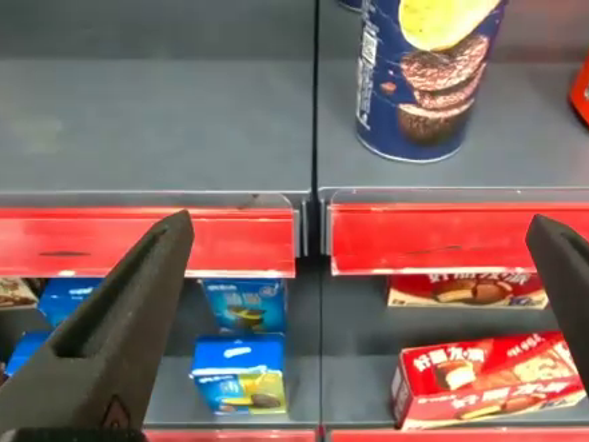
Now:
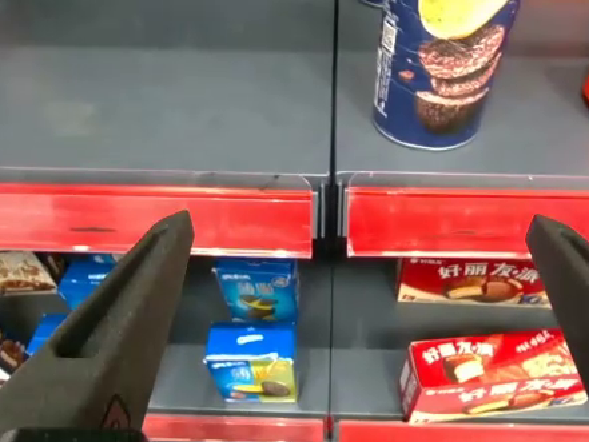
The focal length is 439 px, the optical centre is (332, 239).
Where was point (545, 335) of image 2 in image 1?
[536, 339]
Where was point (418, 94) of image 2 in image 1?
[401, 106]
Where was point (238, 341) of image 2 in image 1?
[225, 354]
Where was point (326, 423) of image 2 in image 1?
[318, 433]
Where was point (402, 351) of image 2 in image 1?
[394, 358]
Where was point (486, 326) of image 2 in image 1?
[478, 329]
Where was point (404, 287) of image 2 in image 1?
[393, 292]
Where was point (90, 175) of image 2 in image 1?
[59, 197]
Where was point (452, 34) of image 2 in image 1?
[434, 45]
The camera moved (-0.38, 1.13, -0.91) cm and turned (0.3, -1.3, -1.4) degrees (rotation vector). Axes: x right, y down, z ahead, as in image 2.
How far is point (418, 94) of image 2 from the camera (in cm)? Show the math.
In image 1: (401, 106)
Lens distortion: small
Without the rotation = (401, 106) rotated by (-0.3, 1.3, 1.4) degrees = (414, 110)
Parallax in y = 110 - 94 = 16 px
Pixels from centre = 110 - 239 = -129 px
Depth = (focal length * move down - pixels from centre * move ahead) / parallax = (439 * 1.13 - (-129) * (-0.91)) / 16 = (496.07 - 117.39) / 16 = 378.68 / 16 = 23.7 cm
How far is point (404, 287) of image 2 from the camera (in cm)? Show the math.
In image 1: (393, 292)
Lens distortion: small
Without the rotation = (393, 292) rotated by (-0.3, 1.3, 1.4) degrees = (402, 296)
Parallax in y = 296 - 287 = 9 px, too small to triangulate
Depth ~ 62.2 cm
